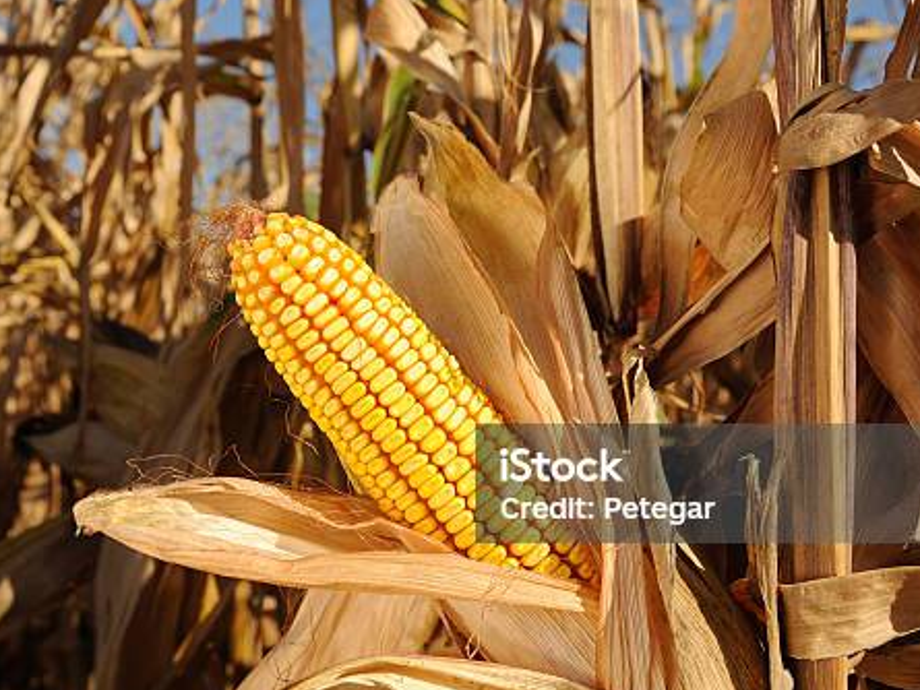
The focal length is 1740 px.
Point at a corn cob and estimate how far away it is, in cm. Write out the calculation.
Pixel: (379, 387)
Opposite edges: (251, 222), (581, 577)
Size in pixels = √((581 - 251)² + (577 - 222)²) = 485 px
Actual size ≈ 17.5 cm
Depth = focal length × actual size / size in pixels = 1740 × 17.5 / 485 = 62.8 cm
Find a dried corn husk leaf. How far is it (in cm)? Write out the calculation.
Pixel: (307, 544)
Opposite edges: (79, 503), (592, 598)
Size in pixels = √((592 - 79)² + (598 - 503)²) = 522 px
Actual size ≈ 18.5 cm
Depth = focal length × actual size / size in pixels = 1740 × 18.5 / 522 = 61.7 cm
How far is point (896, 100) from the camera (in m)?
0.587
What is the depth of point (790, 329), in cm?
60.0
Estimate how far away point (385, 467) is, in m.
0.639
